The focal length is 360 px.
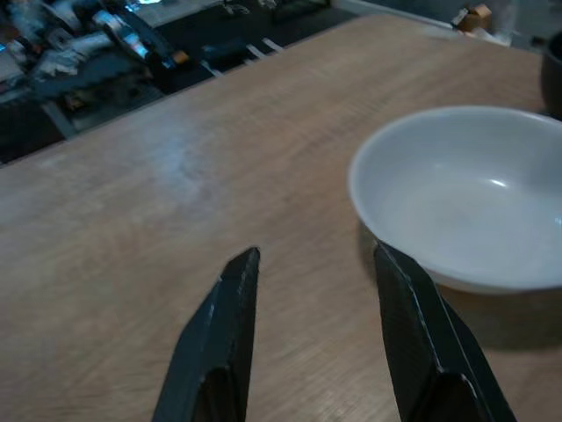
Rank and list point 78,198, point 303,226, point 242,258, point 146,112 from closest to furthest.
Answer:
point 242,258, point 303,226, point 78,198, point 146,112

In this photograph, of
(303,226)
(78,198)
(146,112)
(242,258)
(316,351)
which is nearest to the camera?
(242,258)

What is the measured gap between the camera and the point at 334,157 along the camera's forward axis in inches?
12.45

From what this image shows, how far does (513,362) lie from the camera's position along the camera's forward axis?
176mm

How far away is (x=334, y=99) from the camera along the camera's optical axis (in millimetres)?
388

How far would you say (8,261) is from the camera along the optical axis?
0.944ft

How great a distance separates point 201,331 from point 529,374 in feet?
0.576

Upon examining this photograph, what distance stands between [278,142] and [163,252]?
15.1 centimetres

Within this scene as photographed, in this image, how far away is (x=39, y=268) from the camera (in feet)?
0.911

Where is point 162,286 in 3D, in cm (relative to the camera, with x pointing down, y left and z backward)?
(5.3, 8.7, -24.8)

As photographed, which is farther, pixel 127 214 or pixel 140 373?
pixel 127 214

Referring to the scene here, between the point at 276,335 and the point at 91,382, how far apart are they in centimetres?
11.0

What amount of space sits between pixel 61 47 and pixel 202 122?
1.174 m

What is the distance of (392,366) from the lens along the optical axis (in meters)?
0.085

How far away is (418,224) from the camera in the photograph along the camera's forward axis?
9.59 inches

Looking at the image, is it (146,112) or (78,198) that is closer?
(78,198)

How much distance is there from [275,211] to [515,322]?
6.62 inches

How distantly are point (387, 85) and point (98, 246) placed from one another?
327mm

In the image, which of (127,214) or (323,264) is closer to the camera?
(323,264)

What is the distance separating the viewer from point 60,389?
20.4cm

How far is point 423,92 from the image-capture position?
36.8 cm

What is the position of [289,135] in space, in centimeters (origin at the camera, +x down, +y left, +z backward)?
(-7.3, -0.3, -35.2)

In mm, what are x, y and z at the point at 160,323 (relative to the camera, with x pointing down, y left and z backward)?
(72, 81, -228)
